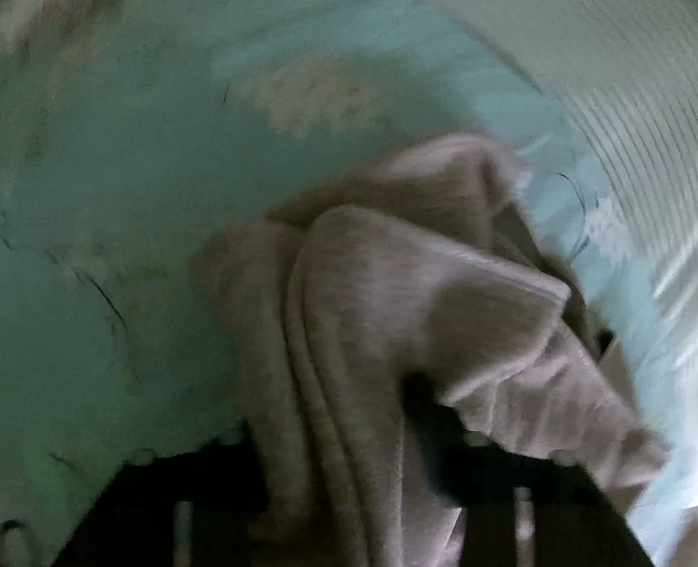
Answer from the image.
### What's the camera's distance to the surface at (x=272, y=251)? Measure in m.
About 0.124 m

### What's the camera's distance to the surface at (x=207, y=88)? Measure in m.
About 0.159 m

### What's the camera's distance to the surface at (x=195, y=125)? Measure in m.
About 0.152 m

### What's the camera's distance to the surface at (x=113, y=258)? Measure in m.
About 0.126 m

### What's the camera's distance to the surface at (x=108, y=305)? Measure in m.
About 0.121 m

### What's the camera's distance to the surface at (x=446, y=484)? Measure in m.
About 0.067 m

